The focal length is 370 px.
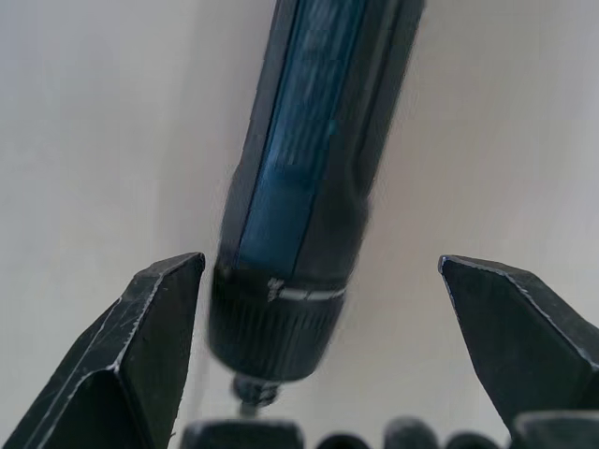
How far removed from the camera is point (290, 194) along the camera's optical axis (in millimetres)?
81

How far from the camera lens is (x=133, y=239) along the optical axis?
0.114m

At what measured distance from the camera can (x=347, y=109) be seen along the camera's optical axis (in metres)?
0.078

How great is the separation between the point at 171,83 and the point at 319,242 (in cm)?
6.3

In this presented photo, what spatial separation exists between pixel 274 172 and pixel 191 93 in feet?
0.139

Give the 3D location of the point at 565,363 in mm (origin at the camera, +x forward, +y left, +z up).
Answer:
(61, -45, -24)

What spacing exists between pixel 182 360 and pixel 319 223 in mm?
46

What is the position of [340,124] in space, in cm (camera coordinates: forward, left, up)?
(7.8, -0.9, 2.1)

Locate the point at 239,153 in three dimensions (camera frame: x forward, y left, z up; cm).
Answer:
(10.7, 1.8, 2.0)

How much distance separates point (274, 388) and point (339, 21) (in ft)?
0.293

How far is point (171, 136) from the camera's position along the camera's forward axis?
107 mm

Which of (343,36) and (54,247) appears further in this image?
(54,247)

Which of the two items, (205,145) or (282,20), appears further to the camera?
(205,145)

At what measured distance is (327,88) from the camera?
0.076 m

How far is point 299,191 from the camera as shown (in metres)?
0.081

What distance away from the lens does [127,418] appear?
0.197ft

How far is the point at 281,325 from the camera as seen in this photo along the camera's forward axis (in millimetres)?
87

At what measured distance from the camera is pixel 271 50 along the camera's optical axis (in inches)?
3.16

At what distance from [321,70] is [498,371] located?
0.074 metres

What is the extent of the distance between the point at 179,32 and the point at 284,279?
73 mm

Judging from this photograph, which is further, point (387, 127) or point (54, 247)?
point (54, 247)
